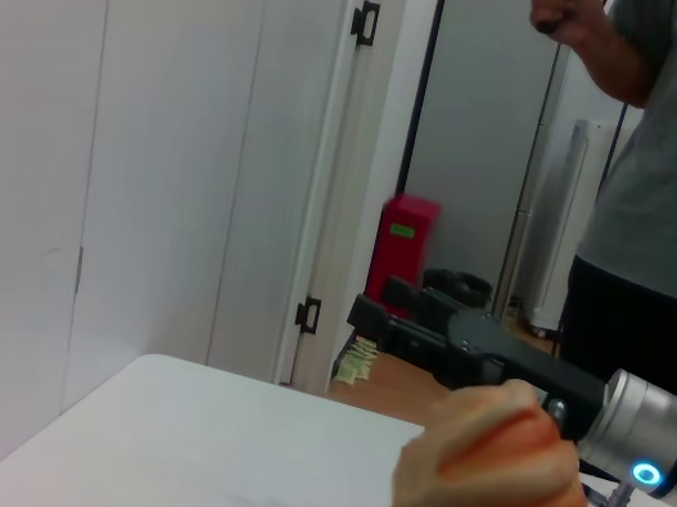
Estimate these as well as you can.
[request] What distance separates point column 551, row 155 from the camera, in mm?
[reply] approximately 2468 mm
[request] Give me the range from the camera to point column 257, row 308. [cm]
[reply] approximately 121 cm
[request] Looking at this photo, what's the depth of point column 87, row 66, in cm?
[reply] approximately 55 cm
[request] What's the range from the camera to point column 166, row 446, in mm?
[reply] approximately 629 mm
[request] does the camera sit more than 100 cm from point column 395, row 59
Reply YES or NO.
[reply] YES
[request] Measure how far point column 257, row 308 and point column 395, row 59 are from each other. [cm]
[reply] approximately 61 cm
